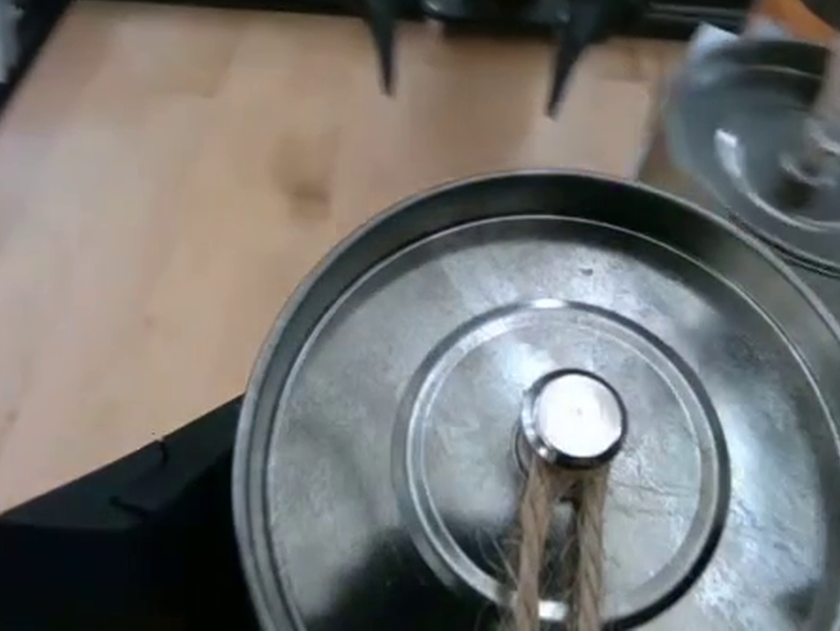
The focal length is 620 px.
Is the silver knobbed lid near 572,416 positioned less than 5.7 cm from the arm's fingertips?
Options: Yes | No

Yes

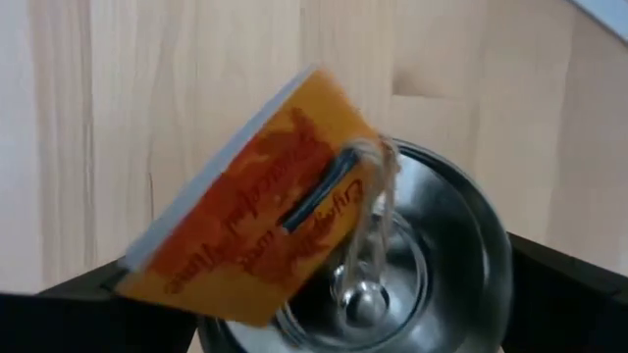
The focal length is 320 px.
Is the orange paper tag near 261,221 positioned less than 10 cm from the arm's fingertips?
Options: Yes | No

Yes

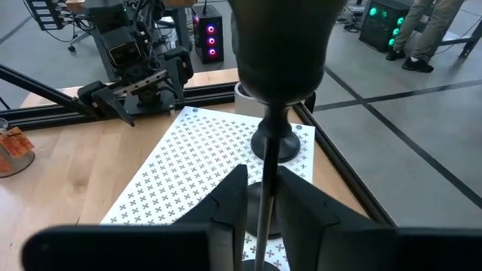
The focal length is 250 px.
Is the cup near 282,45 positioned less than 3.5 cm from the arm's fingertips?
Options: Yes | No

No

